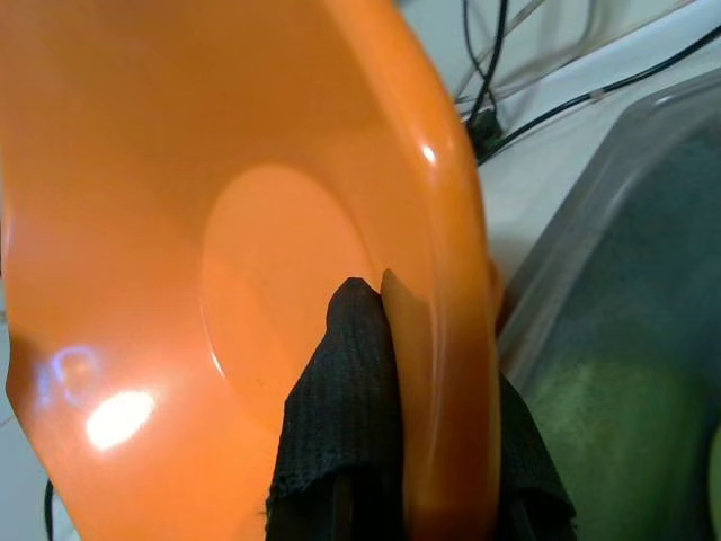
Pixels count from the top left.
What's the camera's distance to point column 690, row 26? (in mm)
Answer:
Its depth is about 350 millimetres.
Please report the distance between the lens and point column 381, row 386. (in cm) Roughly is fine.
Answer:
6 centimetres.
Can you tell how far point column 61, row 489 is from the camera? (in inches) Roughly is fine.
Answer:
About 7 inches.
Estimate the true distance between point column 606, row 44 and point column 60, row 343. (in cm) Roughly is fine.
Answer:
The distance is about 47 centimetres.
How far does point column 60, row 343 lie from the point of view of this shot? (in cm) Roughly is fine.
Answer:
Approximately 19 centimetres.
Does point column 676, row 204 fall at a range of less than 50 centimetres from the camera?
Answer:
Yes.
